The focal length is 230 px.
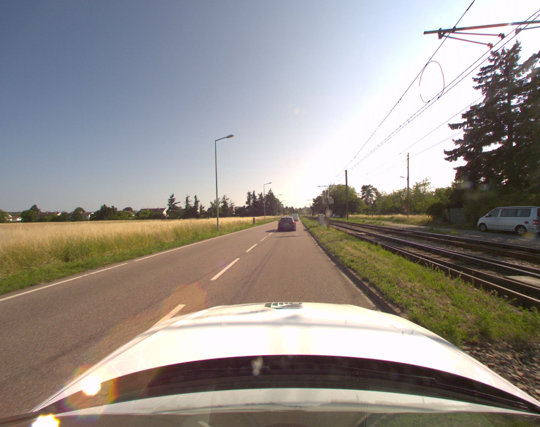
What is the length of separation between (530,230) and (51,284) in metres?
23.2

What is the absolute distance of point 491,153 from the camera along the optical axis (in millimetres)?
24980

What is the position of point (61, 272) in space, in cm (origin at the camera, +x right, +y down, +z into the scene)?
(-581, 164, 674)

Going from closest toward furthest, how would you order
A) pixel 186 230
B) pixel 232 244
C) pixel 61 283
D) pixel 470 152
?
pixel 61 283 < pixel 232 244 < pixel 186 230 < pixel 470 152

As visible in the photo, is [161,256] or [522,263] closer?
[522,263]

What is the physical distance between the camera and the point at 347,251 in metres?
7.26

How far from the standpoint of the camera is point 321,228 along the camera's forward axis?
2141 cm

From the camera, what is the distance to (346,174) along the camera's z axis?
4874 centimetres

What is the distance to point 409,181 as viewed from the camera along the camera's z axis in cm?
3800

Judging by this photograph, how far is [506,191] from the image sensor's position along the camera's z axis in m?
20.9

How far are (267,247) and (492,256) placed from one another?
29.2 feet

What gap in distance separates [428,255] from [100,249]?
12719mm

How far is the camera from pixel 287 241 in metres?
14.0

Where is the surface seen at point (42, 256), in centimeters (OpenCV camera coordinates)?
(-700, 132, 746)

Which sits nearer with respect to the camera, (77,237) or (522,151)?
(77,237)

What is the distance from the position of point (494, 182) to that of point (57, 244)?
125 ft

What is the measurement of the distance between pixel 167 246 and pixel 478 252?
13603 mm

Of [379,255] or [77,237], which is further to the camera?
[77,237]

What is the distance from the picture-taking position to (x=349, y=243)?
9.72 meters

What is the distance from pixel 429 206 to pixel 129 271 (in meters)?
34.0

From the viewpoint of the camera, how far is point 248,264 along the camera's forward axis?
739cm

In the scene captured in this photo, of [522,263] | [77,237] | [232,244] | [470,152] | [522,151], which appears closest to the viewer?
[522,263]

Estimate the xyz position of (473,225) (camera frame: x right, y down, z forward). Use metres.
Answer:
(19.43, 1.13, 21.12)
